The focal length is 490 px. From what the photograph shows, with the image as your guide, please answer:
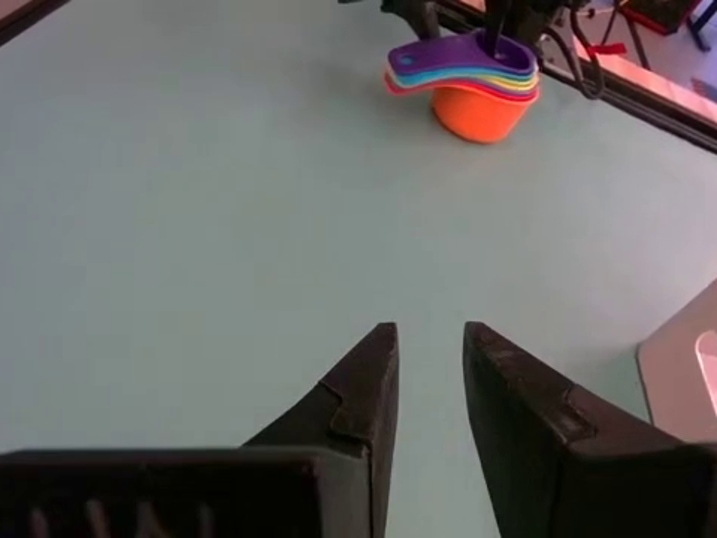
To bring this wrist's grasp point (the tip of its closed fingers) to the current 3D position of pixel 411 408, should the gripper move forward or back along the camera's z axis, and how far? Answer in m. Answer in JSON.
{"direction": "forward", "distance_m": 0.162}

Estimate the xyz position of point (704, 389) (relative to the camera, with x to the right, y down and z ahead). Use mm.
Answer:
(208, 72, 278)

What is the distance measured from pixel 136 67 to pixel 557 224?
0.344 m

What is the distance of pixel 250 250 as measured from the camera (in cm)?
29.9

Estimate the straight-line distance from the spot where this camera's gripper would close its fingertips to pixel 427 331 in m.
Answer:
0.196

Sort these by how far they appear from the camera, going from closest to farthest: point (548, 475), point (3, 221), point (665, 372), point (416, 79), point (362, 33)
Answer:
1. point (548, 475)
2. point (3, 221)
3. point (665, 372)
4. point (416, 79)
5. point (362, 33)

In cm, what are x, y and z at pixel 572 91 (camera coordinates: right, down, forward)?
(24.6, -20.3, 54.2)

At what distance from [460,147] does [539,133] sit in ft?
0.354

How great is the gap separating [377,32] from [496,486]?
48.9cm

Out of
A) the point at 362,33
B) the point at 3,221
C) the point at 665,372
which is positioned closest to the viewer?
the point at 3,221

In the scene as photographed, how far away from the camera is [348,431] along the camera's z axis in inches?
2.46

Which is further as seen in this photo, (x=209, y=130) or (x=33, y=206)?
(x=209, y=130)

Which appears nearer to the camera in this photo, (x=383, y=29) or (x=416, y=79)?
(x=416, y=79)

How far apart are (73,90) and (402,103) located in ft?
0.813

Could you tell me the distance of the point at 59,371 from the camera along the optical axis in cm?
23.2

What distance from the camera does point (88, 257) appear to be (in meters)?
0.267

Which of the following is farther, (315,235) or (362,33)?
(362,33)

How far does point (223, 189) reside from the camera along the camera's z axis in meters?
0.320

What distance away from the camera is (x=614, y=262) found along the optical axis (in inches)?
15.50

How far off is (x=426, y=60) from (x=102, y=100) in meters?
0.228

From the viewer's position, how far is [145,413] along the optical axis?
23.3 cm

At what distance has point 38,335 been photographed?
0.782 ft

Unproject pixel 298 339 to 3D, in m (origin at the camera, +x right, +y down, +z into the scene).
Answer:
(-0.033, 0.039, 0.275)

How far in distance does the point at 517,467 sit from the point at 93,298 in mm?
242

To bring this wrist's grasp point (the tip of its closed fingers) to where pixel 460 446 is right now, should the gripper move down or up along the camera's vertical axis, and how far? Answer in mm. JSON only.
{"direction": "down", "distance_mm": 79}

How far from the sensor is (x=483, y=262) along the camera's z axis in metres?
0.350

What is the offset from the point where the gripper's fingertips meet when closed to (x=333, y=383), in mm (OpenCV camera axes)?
(-22, -1, -32)
